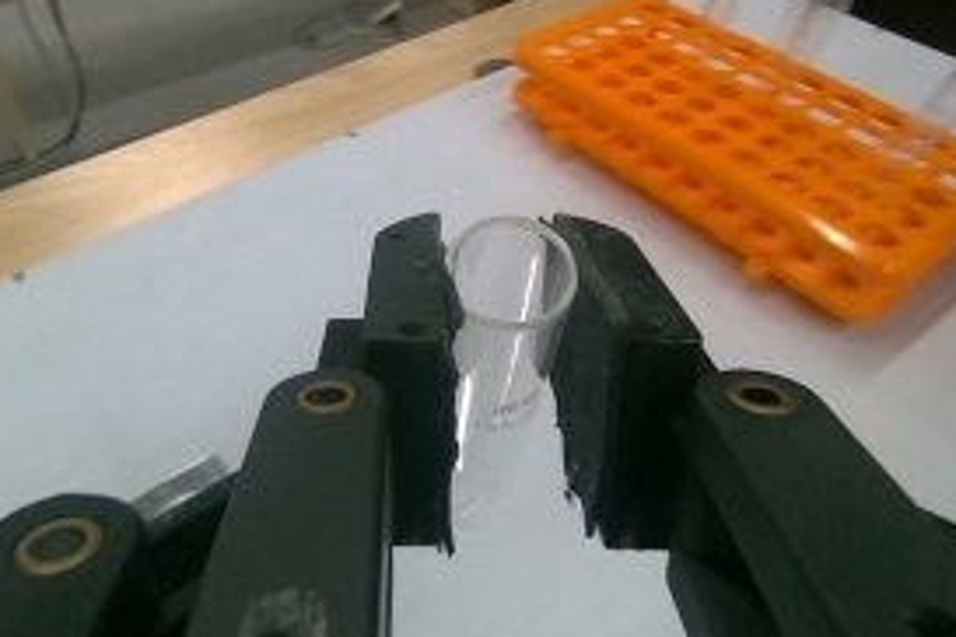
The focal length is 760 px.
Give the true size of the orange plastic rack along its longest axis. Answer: About 23.9 centimeters, I think.
